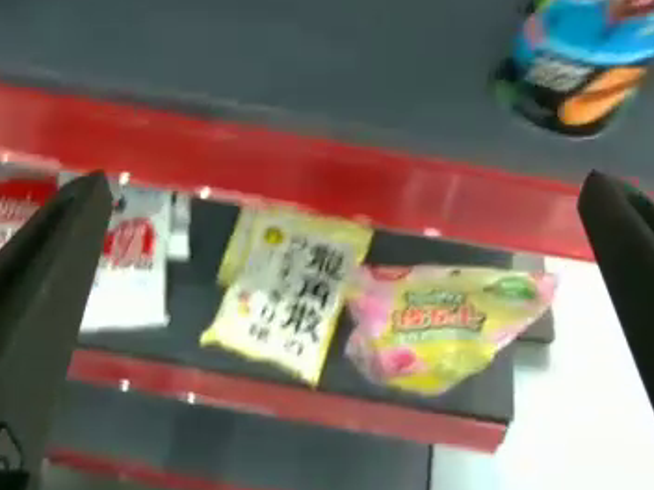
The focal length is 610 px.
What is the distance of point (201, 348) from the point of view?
2.160 feet

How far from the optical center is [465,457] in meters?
1.122

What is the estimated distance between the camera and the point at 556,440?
1.150 meters

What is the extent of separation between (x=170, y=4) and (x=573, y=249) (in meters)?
0.238

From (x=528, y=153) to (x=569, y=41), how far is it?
0.173 ft

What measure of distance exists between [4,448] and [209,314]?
603 millimetres

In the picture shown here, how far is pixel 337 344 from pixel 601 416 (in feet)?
2.428

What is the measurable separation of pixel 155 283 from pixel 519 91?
0.481 m

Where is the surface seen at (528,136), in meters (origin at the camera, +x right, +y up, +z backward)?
(0.094, 0.051, -0.285)

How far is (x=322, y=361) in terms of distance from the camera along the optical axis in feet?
2.144

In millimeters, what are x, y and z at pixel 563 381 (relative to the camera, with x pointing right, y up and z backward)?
(451, -258, -1199)

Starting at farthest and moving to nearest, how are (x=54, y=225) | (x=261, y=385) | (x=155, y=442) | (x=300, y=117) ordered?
(x=155, y=442), (x=261, y=385), (x=300, y=117), (x=54, y=225)

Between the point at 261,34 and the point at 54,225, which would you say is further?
the point at 261,34

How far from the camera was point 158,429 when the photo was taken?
999 mm

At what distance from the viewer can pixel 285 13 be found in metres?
0.316

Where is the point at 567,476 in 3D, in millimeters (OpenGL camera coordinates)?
(427, -409, -1126)

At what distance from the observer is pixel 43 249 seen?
3.91 inches

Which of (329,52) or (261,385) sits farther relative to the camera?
(261,385)

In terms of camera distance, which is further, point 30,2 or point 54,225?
point 30,2

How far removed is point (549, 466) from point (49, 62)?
1.109 metres

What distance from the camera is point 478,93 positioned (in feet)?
0.971

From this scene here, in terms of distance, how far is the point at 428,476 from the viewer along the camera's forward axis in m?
1.005

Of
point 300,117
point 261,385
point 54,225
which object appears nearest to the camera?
point 54,225
